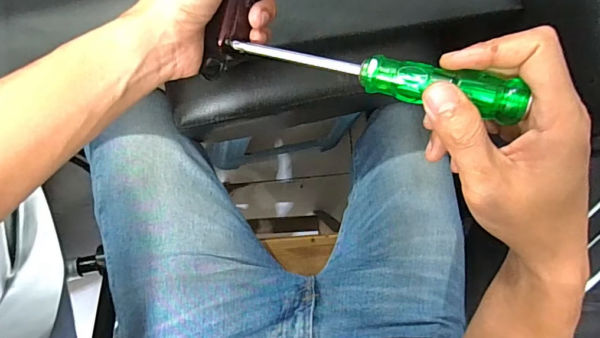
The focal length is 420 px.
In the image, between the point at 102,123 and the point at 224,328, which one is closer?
the point at 102,123

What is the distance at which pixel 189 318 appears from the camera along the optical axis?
0.47 m

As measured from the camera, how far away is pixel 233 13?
0.997 ft

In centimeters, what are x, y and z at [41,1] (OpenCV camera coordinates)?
(-28.0, -18.1, 45.5)

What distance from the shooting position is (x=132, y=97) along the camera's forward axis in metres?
0.29

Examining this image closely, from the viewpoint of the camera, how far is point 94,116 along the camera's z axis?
276mm

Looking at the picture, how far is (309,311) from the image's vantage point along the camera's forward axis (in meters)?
0.48

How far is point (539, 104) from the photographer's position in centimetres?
21.6

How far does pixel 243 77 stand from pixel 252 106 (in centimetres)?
3.6

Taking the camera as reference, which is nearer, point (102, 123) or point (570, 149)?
point (570, 149)

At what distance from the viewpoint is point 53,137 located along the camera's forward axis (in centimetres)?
26.2

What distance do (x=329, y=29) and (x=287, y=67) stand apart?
0.07 m

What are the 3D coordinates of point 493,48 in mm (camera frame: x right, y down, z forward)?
(102, -64, 223)

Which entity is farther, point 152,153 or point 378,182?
point 378,182

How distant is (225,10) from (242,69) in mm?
194

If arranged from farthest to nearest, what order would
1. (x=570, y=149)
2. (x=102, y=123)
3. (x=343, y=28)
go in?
(x=343, y=28) > (x=102, y=123) > (x=570, y=149)

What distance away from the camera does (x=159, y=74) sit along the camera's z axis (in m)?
0.29

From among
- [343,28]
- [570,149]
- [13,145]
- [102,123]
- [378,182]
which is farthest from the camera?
[378,182]

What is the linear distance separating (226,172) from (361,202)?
0.56 meters

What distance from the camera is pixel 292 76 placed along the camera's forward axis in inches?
19.58

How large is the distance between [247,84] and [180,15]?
22.6 cm

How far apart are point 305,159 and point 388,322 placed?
65.4 cm

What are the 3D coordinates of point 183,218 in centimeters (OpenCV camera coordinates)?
(-13.9, 5.9, 50.1)
